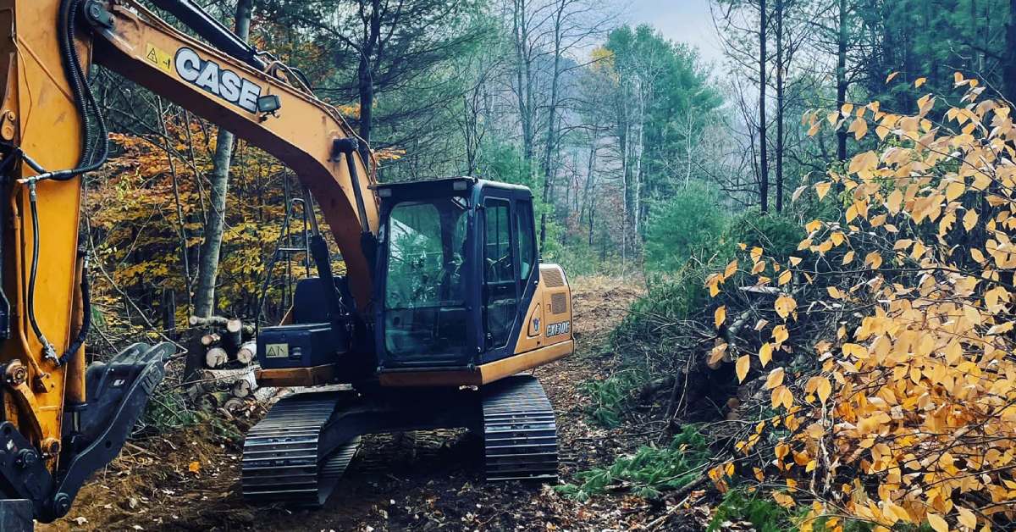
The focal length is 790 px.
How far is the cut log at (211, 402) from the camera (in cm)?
822.3
